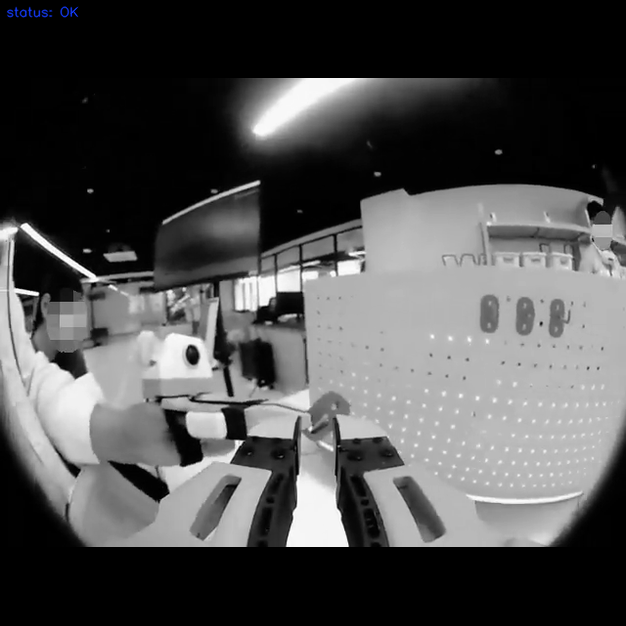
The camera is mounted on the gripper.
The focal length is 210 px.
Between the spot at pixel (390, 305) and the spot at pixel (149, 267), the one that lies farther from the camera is the spot at pixel (149, 267).
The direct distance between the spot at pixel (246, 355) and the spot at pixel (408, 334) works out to 263.4 cm.
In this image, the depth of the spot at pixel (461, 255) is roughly 204.9 cm.
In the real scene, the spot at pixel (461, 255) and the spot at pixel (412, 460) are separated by 264.8 cm, point to point.
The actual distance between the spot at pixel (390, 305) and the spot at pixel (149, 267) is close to 543.3 cm.
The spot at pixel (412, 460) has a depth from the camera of 26.4 cm.
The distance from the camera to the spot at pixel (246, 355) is 263.5 cm.
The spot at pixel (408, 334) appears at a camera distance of 26.6 cm.
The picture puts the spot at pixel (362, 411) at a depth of 33.4 cm.
